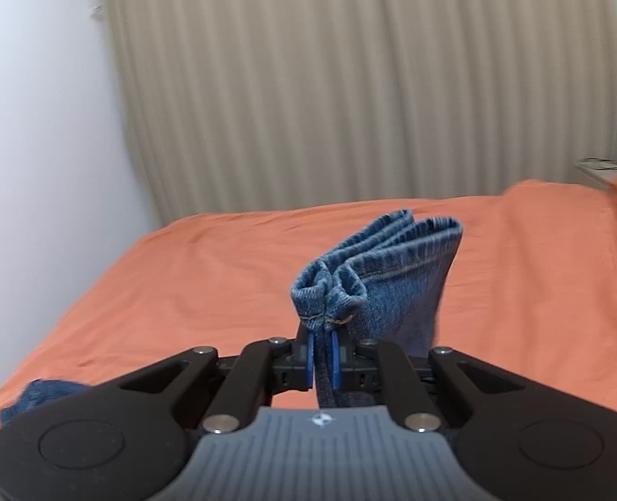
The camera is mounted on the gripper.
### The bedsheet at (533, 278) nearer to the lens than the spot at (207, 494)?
no

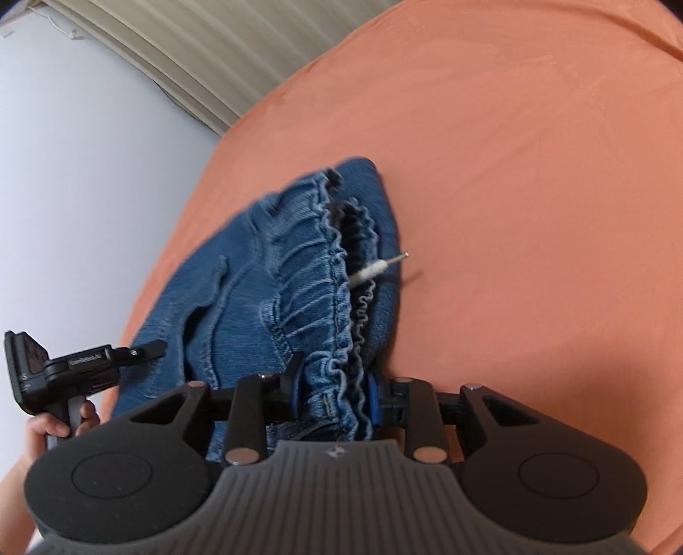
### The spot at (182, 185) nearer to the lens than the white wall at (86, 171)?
no

